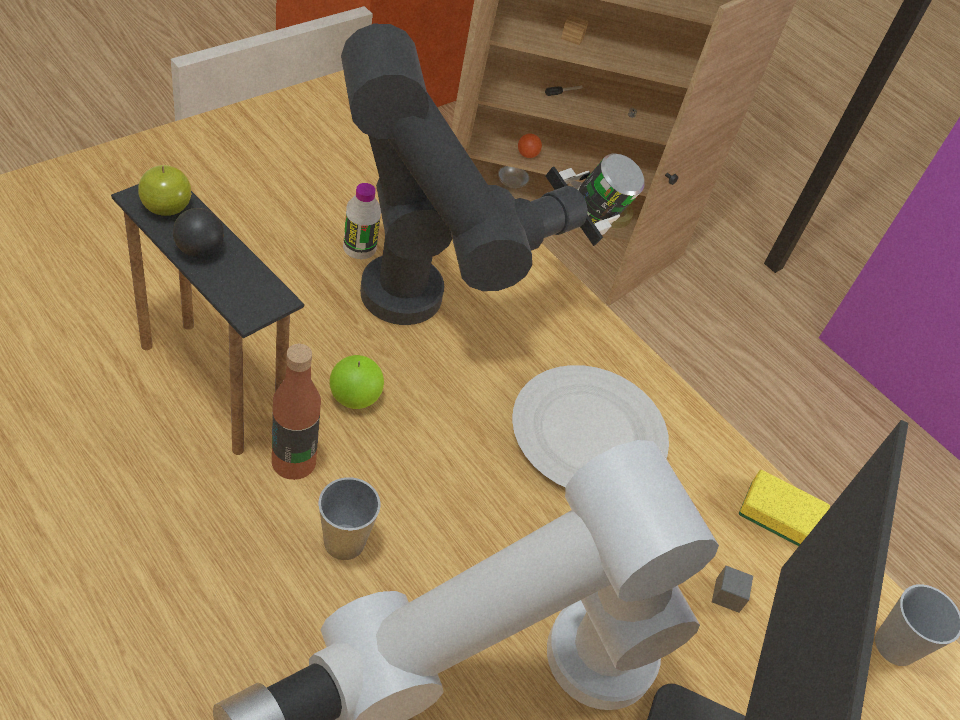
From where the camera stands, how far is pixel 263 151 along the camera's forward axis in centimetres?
179.5

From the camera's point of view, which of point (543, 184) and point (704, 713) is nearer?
point (704, 713)

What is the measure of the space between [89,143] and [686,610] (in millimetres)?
2364

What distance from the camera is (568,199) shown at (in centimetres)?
145.9

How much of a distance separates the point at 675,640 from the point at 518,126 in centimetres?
204.4

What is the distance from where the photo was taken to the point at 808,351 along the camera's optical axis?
9.281 feet

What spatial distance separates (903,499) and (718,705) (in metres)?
1.49

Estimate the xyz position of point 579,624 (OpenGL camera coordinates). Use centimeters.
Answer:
(12.4, -32.9, -127.7)

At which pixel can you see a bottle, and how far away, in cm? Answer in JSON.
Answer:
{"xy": [362, 223], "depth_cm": 160.7}

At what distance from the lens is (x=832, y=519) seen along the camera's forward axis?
113.0cm

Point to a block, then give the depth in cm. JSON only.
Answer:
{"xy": [732, 589], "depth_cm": 134.2}

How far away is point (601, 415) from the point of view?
153.7 cm

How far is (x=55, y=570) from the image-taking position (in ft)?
4.08

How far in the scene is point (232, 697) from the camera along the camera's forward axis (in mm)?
1060

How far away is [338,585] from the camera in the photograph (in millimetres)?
1294

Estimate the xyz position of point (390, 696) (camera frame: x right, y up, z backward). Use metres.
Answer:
(-0.095, -0.357, -1.087)

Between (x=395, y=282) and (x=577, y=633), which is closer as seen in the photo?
(x=577, y=633)

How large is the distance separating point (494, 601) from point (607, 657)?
24.4 cm

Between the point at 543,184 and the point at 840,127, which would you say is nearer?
the point at 840,127
